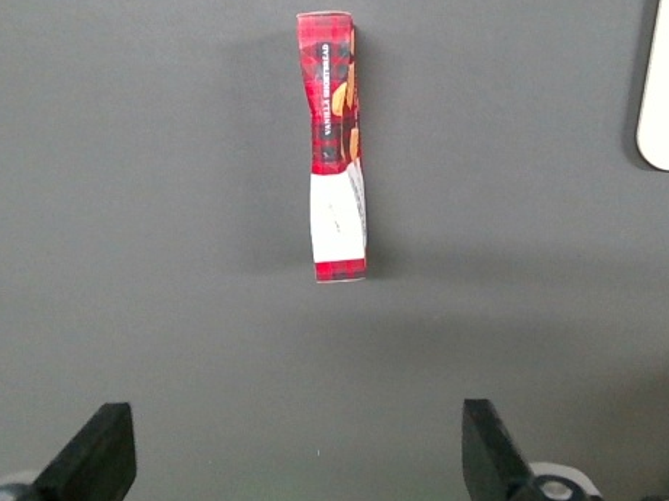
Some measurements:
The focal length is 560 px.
Q1. How far are you from the cookie box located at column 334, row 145? Measure from the fingertips. Answer in a sentence.
A1. Measured at the fingertips, my distance to the cookie box is 303 mm.

